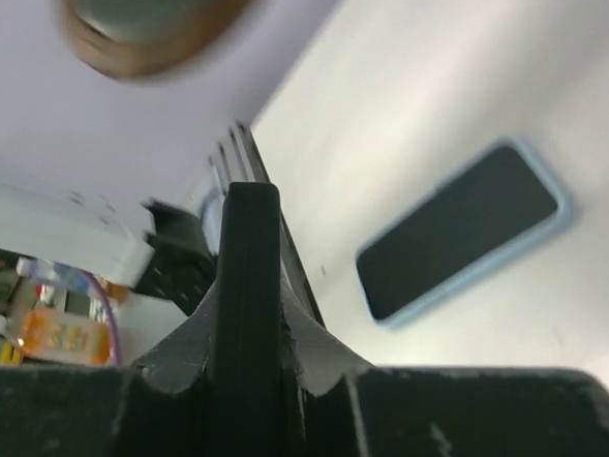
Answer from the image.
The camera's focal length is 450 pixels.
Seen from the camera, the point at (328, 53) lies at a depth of 53.2 cm.
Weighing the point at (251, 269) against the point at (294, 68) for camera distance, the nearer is the point at (251, 269).
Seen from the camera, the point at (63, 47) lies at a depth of 53.6 cm.
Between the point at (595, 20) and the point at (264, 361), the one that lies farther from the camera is the point at (595, 20).
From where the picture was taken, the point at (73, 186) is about 66.7 cm away.
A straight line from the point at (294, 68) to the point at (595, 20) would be 35.6 cm long.
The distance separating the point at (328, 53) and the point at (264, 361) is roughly 51.3 cm.
